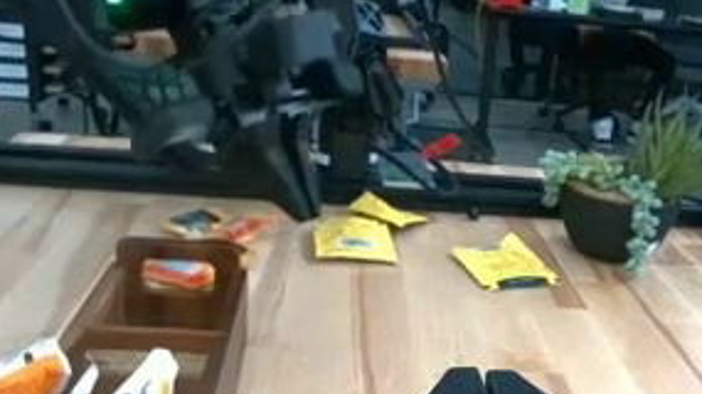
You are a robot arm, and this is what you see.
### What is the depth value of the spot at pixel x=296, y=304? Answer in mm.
554mm

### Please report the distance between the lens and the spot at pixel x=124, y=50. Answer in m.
0.528m

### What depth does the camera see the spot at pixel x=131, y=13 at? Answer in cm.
52.2cm

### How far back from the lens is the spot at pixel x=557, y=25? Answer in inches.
171.2in

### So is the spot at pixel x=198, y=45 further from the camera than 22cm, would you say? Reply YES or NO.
YES

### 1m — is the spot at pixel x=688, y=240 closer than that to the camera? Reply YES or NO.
YES

